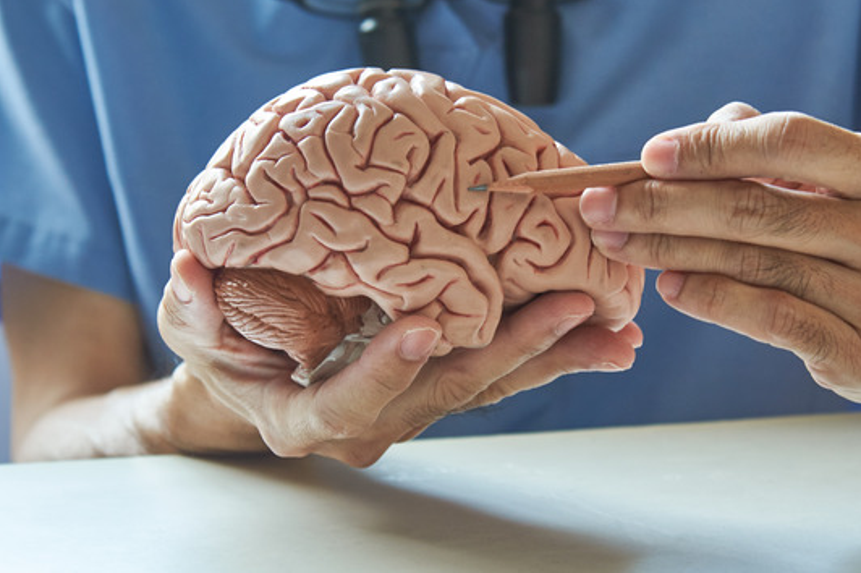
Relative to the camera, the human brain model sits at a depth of 49.6 cm.
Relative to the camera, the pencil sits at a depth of 48.1 cm.
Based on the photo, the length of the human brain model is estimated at 15.0 cm.
